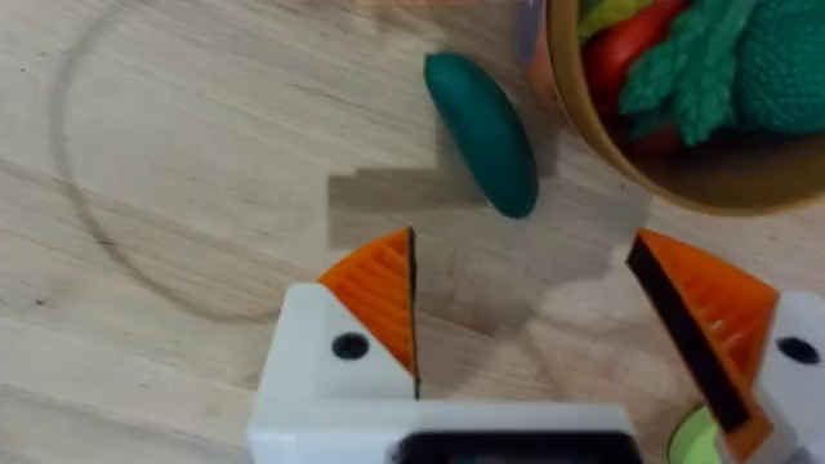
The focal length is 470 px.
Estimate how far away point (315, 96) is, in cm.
23.4
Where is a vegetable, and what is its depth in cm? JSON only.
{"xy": [481, 129], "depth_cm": 21.5}
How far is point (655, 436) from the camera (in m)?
0.33
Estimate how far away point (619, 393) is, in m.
0.31
